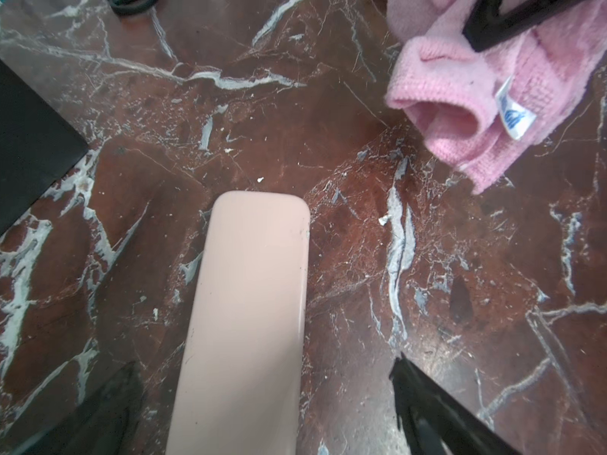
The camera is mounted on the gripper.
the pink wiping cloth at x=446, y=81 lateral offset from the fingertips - Right 8.1 cm
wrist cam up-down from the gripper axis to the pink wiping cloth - Up 9.1 cm
